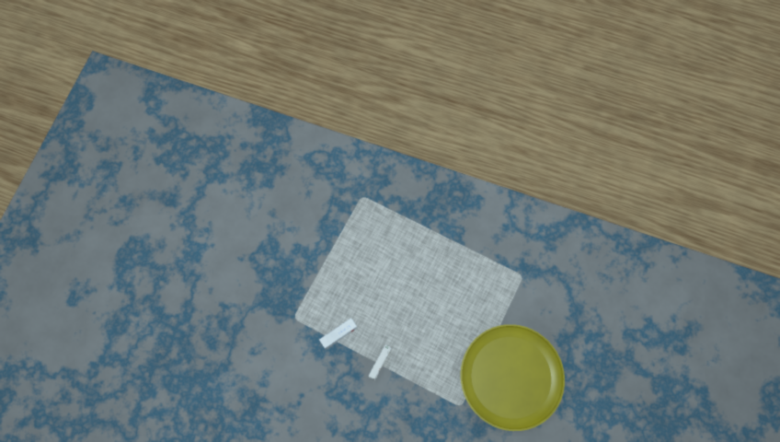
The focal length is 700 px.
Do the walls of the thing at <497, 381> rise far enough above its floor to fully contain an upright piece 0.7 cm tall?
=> Yes.
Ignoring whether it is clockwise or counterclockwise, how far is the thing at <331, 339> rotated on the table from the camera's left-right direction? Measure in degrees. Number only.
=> 34
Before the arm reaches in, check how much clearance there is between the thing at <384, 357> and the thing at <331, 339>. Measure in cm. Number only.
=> 5.1
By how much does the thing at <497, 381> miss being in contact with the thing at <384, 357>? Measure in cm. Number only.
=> 10.6
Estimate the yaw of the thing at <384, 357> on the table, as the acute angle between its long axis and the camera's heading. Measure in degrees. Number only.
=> 29
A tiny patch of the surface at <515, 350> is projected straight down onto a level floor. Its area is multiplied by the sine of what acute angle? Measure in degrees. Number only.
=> 90
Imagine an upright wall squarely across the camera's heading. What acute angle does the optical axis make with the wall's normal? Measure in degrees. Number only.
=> 73
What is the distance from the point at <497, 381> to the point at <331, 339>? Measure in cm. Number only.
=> 25.5
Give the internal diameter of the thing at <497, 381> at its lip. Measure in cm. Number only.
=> 15.0
